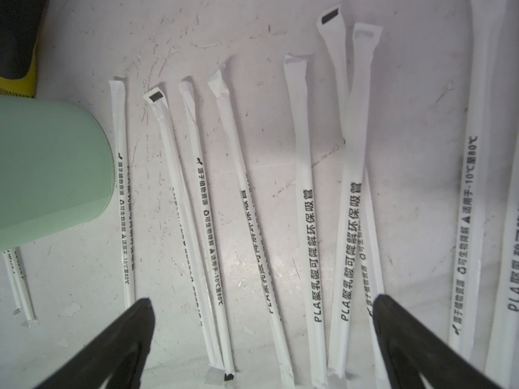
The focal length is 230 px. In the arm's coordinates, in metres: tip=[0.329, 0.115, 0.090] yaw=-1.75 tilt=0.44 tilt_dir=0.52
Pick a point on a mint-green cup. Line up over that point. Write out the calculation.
Mint-green cup: pixel (24, 175)
Spot straight below the gripper: (292, 238)
Error right in the picture: about -0.157 m
Error up in the picture: about 0.044 m
Picture right, in the arm's axes = (cos(yaw), sin(yaw)) = (cos(-1.75), sin(-1.75)) = (-0.178, -0.984)
Picture up, in the arm's axes = (-sin(yaw), cos(yaw)) = (0.984, -0.178)
Move = error right * picture right + error up * picture up = -0.157 * (-0.178, -0.984) + 0.044 * (0.984, -0.178) = (0.071, 0.147) m
Goal = tip + move = (0.329, 0.115) + (0.071, 0.147) = (0.400, 0.262) m
Length of the move = sqrt(0.071^2 + 0.147^2) = 0.163 m
Lined up before the move (within 0.02 m)? 0.163 >= 0.02, so no
